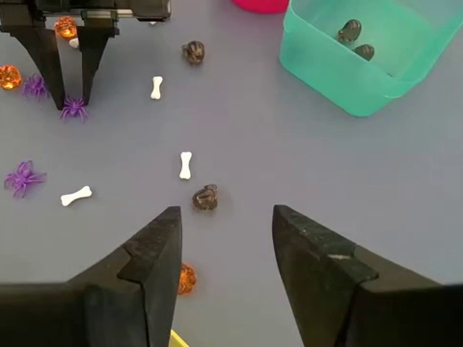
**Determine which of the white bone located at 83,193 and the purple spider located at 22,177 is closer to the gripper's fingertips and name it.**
white bone

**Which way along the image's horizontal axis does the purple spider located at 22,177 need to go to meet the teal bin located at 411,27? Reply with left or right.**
right

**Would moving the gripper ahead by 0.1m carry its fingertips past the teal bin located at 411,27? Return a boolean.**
false

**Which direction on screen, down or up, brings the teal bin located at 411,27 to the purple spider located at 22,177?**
down

